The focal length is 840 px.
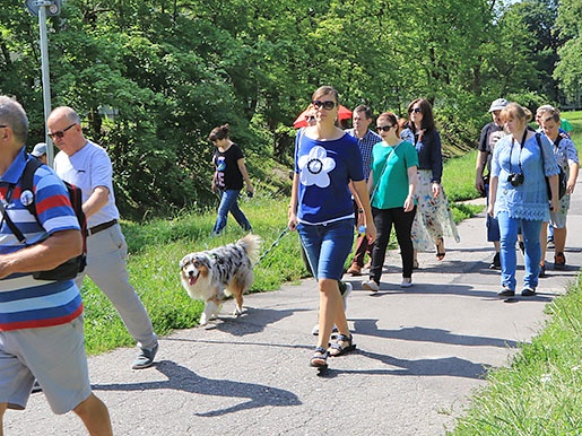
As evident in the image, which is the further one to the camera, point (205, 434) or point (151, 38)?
point (151, 38)

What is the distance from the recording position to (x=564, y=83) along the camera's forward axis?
71.8 m

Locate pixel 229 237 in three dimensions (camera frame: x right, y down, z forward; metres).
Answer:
(-0.90, 0.29, 12.39)

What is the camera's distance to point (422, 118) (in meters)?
10.1

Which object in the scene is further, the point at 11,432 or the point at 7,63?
the point at 7,63

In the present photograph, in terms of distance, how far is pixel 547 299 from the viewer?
8334mm

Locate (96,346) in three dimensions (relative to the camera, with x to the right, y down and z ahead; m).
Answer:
(-1.68, 1.11, 7.27)

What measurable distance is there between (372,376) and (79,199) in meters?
2.84

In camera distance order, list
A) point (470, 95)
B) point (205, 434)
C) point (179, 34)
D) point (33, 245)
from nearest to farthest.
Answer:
point (33, 245)
point (205, 434)
point (179, 34)
point (470, 95)

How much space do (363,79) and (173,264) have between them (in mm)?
21110

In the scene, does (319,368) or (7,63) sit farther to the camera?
(7,63)

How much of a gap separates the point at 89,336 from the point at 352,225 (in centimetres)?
270

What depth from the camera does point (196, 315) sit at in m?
8.31

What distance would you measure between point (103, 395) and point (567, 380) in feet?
10.3

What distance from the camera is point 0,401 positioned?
3.90m

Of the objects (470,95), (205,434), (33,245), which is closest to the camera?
(33,245)

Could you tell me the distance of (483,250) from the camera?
11.8 m

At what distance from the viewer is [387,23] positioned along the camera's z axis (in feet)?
117

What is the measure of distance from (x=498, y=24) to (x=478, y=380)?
155ft

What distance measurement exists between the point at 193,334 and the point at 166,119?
15.0 m

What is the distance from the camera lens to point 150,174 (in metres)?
22.1

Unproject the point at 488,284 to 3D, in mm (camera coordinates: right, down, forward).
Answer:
(2217, 740, 9369)

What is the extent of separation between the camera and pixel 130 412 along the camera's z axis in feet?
18.3
